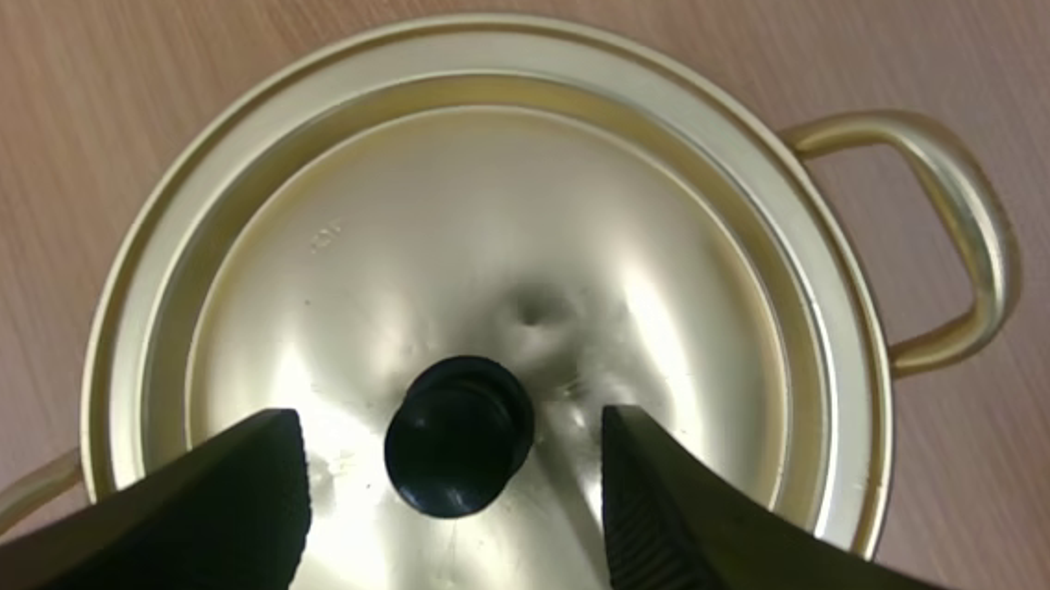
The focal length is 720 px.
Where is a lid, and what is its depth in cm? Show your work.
Pixel: (520, 193)
Opposite edges: (91, 356), (882, 356)
Size in the image = 882 − 91 = 791 px
Actual size ≈ 16.9 cm
Distance from the camera = focal length × actual size / size in the image = 720 × 16.9 / 791 = 15.4 cm
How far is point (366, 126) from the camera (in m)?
0.16
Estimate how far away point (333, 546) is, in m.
0.15
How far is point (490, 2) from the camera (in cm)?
22.4
